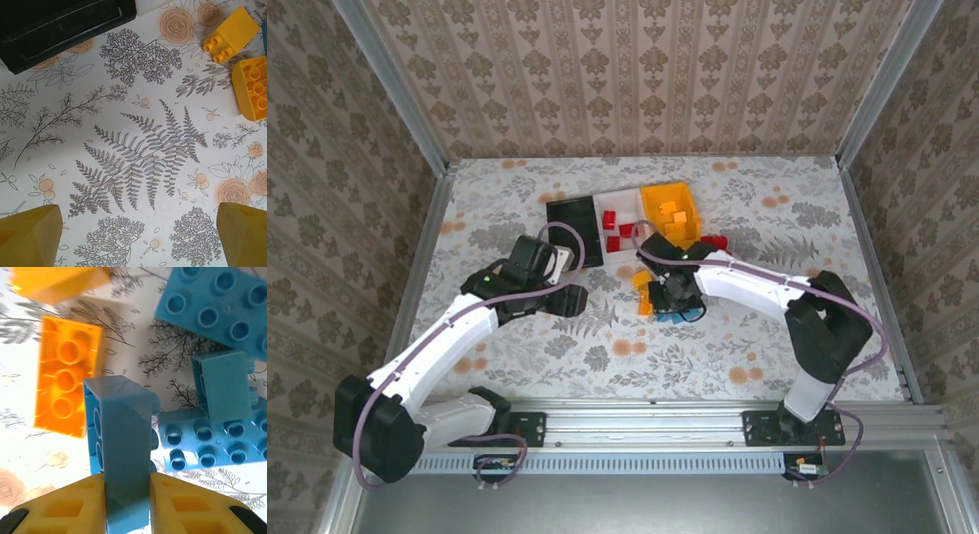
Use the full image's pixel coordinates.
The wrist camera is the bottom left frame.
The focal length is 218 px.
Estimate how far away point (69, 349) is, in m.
0.12
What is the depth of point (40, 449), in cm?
15.8
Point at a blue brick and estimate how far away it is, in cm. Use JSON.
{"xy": [122, 434], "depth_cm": 7.7}
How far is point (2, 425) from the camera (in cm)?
15.7
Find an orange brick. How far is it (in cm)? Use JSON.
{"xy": [68, 375], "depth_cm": 12.0}
